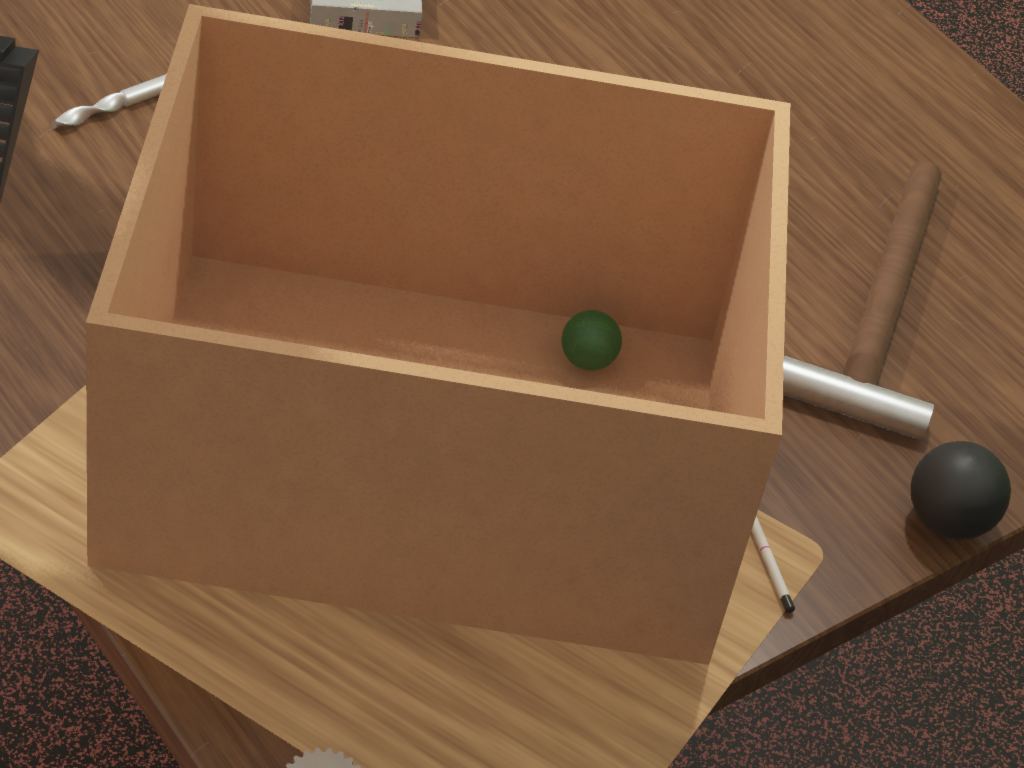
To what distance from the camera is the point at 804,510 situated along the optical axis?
1587mm

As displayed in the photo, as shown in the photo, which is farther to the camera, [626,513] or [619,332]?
[619,332]

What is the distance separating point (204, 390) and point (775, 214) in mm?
376

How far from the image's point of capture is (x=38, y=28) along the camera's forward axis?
1.832 metres

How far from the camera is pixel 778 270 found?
4.663 ft

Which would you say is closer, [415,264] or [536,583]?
[536,583]

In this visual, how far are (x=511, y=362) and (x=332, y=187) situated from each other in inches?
6.92

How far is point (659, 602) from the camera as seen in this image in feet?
4.740

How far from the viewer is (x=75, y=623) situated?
232.8 cm

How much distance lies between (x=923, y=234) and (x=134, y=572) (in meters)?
0.672

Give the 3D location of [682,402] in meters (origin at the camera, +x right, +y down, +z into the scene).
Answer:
(0.120, 0.013, 1.637)

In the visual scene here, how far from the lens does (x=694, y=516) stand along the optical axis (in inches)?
54.49

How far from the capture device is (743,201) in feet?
5.204

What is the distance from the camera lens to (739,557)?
4.615 feet

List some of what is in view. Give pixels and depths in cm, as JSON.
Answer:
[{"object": "pen", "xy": [772, 567], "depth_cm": 153.9}]

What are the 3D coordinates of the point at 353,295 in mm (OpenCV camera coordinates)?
(-114, -63, 1668)

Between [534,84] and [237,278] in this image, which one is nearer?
[534,84]

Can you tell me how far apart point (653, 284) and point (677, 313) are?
0.033m
